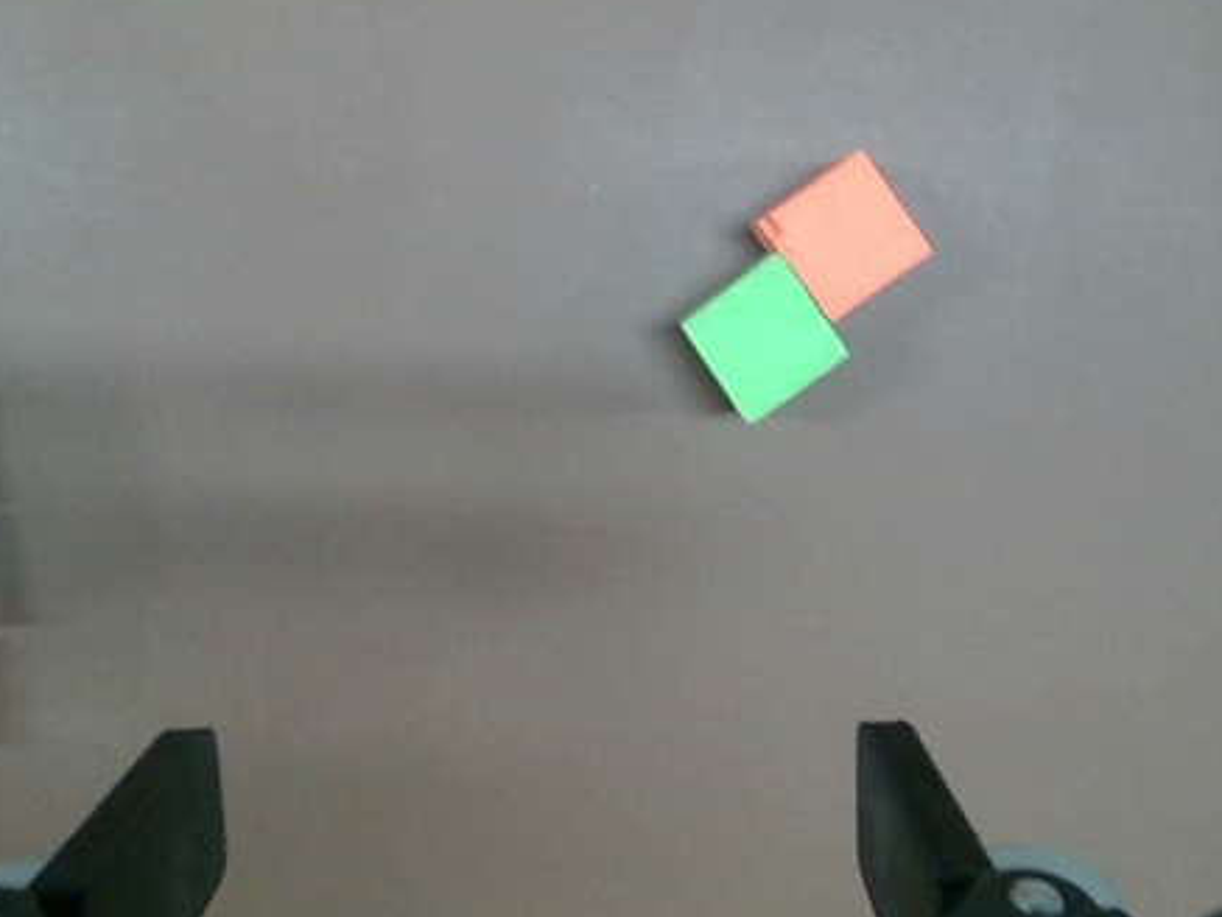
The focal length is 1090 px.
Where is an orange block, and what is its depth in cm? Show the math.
Location: (845, 236)
Endpoints: (796, 270), (898, 200)
Size in the image = sqrt((898 - 796)**2 + (270 - 200)**2) = 124 px
Actual size ~ 5.8 cm
Distance from the camera = focal length * actual size / size in the image = 1090 * 5.8 / 124 = 51.0 cm
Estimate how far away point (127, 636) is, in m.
0.603
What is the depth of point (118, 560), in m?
0.600
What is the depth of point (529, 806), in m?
0.601
